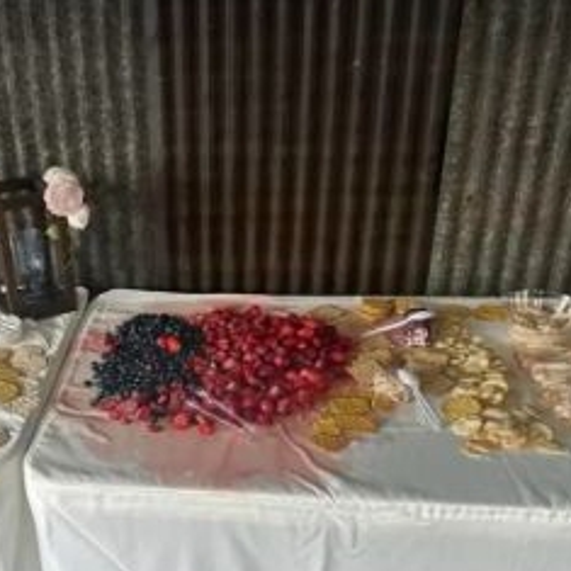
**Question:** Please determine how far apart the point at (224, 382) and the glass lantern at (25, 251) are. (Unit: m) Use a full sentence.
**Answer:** The straight-line distance between the point at (224, 382) and the glass lantern at (25, 251) is 0.65 meters.

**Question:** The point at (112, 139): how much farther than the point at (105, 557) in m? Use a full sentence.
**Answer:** Along the viewing axis, the point at (112, 139) lies beyond the point at (105, 557) by 0.44 meters.

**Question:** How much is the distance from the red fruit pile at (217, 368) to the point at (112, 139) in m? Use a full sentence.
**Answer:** The distance of the red fruit pile at (217, 368) from the point at (112, 139) is about 0.68 meters.

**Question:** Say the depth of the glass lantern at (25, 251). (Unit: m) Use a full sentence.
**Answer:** The distance between the lens and the glass lantern at (25, 251) is 3.06 meters.

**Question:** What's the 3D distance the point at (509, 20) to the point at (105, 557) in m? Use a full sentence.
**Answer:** In the real scene, the point at (509, 20) and the point at (105, 557) are separated by 1.54 meters, point to point.

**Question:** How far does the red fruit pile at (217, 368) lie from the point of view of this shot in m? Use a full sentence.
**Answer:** Measured from the camera, the red fruit pile at (217, 368) is 2.83 meters away.

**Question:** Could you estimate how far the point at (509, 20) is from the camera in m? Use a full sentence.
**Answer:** The depth of the point at (509, 20) is 2.78 meters.

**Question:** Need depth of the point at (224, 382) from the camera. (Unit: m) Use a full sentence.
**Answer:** The point at (224, 382) appears at a camera distance of 2.79 meters.

